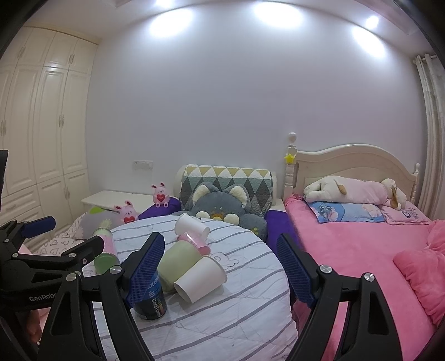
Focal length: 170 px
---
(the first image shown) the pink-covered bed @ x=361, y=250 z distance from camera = 0.570 meters
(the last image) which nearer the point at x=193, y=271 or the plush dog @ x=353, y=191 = the point at x=193, y=271
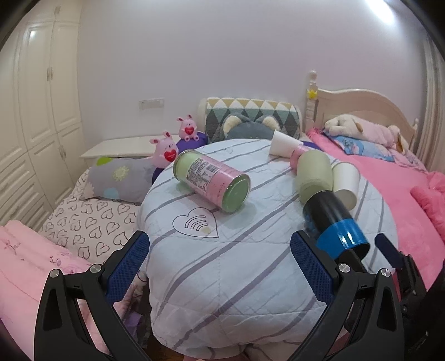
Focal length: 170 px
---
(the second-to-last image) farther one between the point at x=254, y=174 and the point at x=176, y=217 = the point at x=254, y=174
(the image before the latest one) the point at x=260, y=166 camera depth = 1.304 meters
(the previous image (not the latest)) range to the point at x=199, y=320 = 0.233 meters
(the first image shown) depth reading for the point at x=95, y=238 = 0.124 meters
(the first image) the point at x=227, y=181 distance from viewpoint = 1.201 meters
